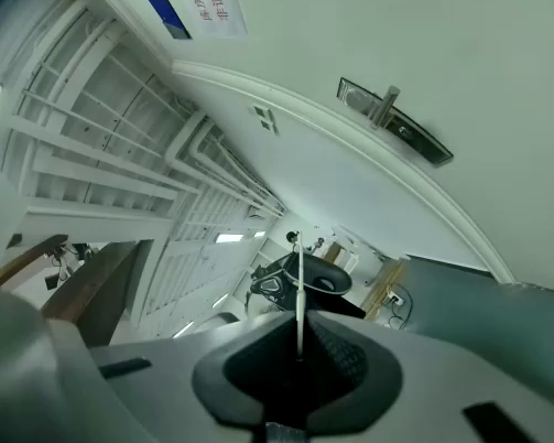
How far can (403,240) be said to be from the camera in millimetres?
1059

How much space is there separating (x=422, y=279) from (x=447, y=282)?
284 millimetres

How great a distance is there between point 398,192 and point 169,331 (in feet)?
15.02

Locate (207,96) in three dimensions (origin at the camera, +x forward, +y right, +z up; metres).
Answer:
(0.882, -0.447, 0.767)

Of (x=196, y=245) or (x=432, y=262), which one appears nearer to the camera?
(x=432, y=262)

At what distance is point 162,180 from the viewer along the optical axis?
132.7 centimetres

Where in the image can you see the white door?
(500, 38)

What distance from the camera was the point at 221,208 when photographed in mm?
2849

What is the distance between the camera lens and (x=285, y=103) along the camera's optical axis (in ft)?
1.72

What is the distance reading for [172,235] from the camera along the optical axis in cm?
185.9

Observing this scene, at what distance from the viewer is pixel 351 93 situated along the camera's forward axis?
1.067 feet

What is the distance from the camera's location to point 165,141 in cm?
120.4

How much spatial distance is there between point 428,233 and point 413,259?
822 millimetres

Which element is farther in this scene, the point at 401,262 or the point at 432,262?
the point at 401,262

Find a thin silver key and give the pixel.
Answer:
(301, 274)

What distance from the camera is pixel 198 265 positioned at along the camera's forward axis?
308.9cm

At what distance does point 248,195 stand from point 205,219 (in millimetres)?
853

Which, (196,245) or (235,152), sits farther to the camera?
(196,245)

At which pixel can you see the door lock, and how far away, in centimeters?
[394,119], 30.0 centimeters

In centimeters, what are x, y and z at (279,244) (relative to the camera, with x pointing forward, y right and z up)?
(524.4, 6.2, -71.5)
